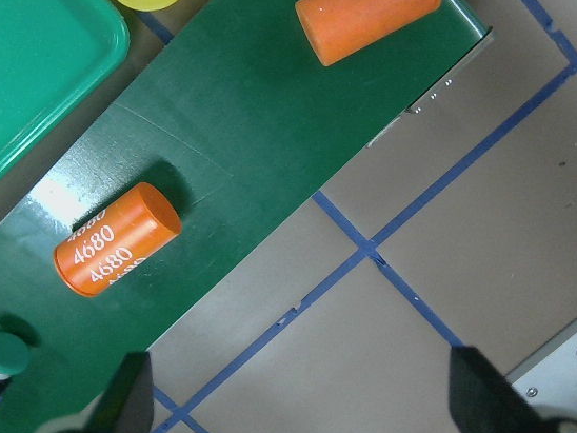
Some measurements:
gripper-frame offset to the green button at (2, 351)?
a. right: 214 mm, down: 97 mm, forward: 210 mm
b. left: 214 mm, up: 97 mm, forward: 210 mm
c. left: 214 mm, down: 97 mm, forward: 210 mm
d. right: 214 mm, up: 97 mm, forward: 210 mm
c. left: 214 mm, down: 97 mm, forward: 210 mm
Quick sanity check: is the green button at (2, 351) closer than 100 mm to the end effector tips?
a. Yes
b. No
b. No
